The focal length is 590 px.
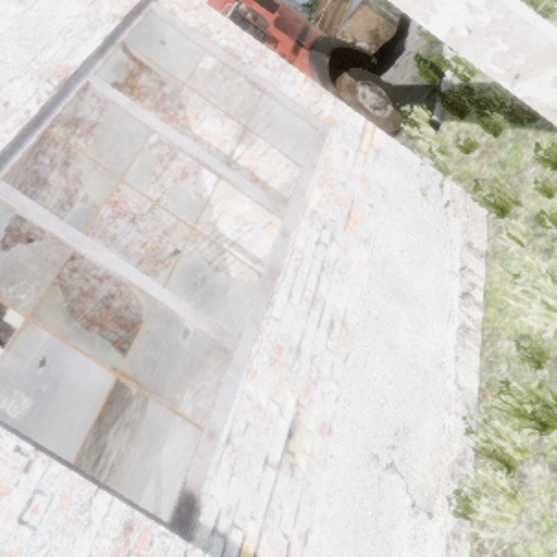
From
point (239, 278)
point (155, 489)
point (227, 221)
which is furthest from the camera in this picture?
point (239, 278)

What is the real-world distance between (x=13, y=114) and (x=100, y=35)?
1.18 meters

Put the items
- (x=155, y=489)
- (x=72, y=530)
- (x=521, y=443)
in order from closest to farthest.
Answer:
1. (x=72, y=530)
2. (x=521, y=443)
3. (x=155, y=489)

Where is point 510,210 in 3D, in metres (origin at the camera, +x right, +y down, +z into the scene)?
(2.23, -0.73, 6.16)

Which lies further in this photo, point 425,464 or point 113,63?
point 113,63

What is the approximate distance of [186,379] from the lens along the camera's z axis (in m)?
7.68

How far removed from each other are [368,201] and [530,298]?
1.47m

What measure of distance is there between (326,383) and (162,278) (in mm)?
5004

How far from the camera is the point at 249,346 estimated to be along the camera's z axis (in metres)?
4.35

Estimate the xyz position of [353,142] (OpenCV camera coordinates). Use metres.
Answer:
(0.72, -1.34, 5.73)

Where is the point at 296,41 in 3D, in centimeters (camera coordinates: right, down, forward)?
(30, -373, 887)

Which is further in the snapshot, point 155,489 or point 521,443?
point 155,489

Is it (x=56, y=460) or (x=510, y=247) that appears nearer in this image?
(x=56, y=460)

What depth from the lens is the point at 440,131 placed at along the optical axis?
8.43 m

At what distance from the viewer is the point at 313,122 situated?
18.7 ft

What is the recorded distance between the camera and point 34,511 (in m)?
2.93

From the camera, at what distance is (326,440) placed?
4.29 metres

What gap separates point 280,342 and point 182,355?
4316mm

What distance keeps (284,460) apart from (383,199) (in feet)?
8.60

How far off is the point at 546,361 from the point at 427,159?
3.84 m

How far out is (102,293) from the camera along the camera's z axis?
9.90 meters

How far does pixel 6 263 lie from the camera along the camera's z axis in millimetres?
10186

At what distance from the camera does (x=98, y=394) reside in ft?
39.3
